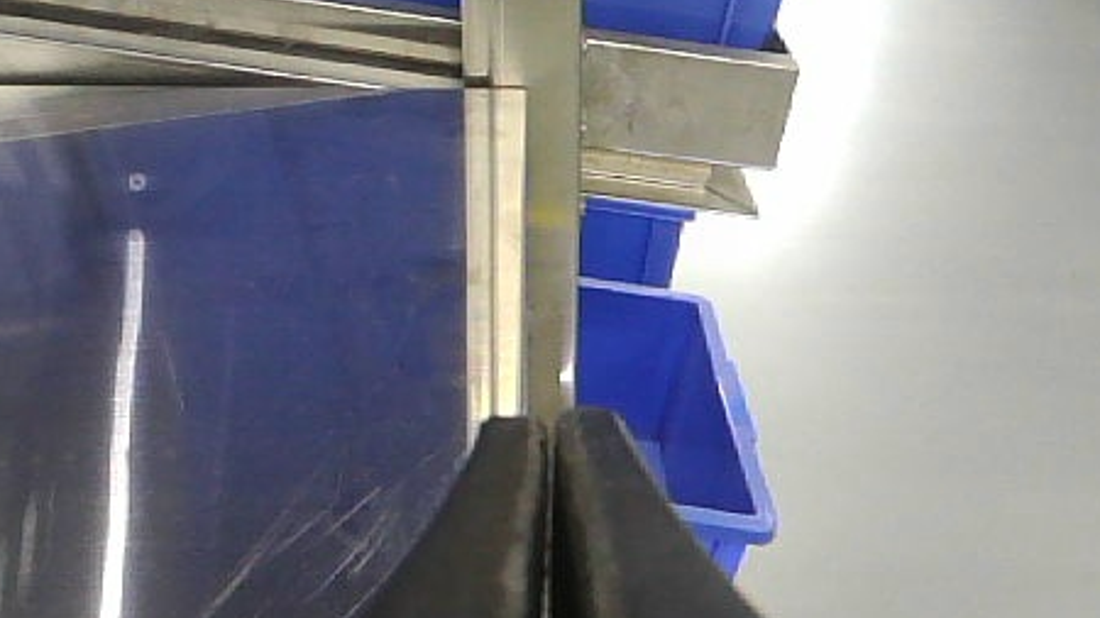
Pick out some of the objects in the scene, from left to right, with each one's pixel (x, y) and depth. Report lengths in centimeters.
- blue plastic bin: [624, 243], 146.0 cm
- blue plastic bin: [656, 357], 134.7 cm

